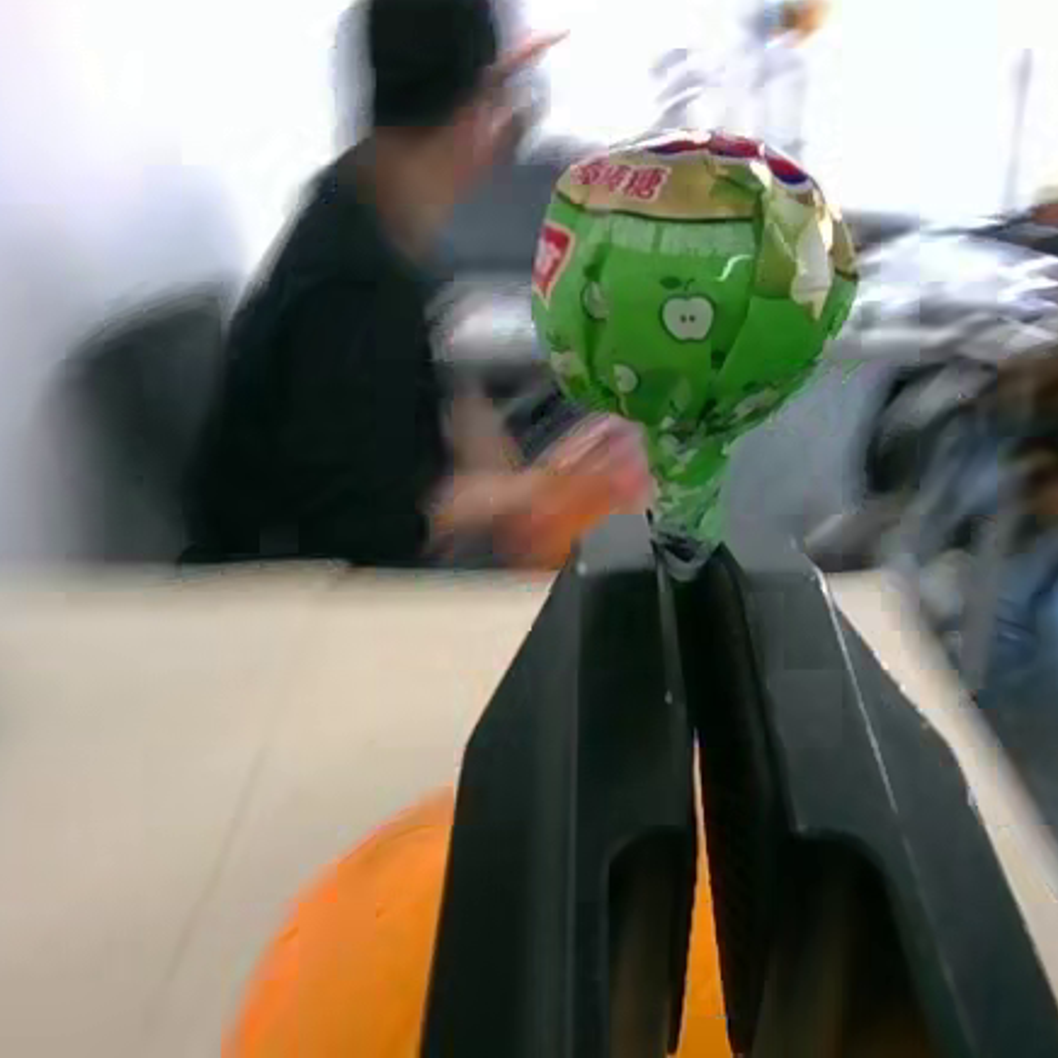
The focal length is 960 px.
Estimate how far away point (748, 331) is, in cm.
8.1
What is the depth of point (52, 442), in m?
0.879
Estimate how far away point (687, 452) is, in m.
0.086
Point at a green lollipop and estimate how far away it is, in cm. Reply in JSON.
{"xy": [692, 268], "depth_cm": 8.0}
